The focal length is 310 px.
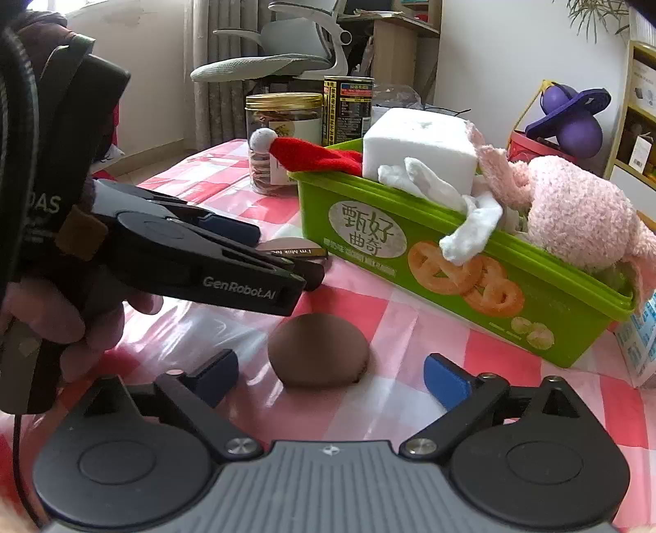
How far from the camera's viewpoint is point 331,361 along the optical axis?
0.489ft

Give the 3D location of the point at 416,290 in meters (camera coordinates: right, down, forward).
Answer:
(0.058, 0.004, 0.199)

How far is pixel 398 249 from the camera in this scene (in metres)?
0.19

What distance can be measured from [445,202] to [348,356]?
0.10 m

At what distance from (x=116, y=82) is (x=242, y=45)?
1.60 metres

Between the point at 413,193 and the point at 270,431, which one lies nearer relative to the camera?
the point at 270,431

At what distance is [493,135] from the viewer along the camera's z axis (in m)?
1.01

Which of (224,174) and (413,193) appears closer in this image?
(413,193)

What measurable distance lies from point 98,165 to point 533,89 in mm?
1552

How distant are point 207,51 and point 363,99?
1.37m

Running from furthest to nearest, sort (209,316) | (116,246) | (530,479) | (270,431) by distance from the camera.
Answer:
(209,316), (270,431), (116,246), (530,479)

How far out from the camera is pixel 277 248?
22.5cm

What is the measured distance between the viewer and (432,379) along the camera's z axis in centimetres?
13.2

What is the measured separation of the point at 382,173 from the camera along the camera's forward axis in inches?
6.35

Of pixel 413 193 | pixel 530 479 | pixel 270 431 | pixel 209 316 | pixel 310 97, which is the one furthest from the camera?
pixel 310 97

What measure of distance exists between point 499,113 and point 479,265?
1195 millimetres

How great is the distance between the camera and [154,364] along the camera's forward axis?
0.15m

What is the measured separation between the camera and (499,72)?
33.41 inches

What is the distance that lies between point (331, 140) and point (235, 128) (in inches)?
54.94

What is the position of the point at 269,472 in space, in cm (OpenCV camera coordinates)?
(-1.1, 3.5, 4.9)

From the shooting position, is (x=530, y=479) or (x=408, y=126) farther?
(x=408, y=126)

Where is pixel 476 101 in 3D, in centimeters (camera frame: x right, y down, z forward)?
(60.6, -76.1, 99.4)

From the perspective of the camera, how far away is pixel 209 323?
175mm
